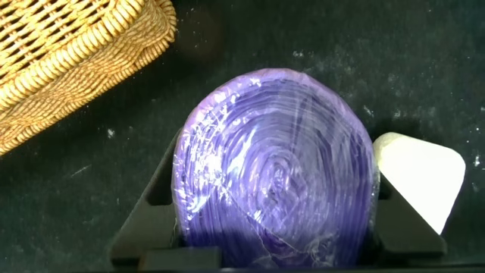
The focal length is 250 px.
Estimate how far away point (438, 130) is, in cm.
18.3
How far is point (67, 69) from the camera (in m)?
0.107
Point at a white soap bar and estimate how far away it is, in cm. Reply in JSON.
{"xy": [421, 166], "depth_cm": 16.4}
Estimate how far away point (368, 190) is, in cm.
7.0
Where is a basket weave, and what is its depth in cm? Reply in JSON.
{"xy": [78, 42], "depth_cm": 10.2}
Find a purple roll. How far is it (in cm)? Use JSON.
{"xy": [275, 182], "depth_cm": 6.9}
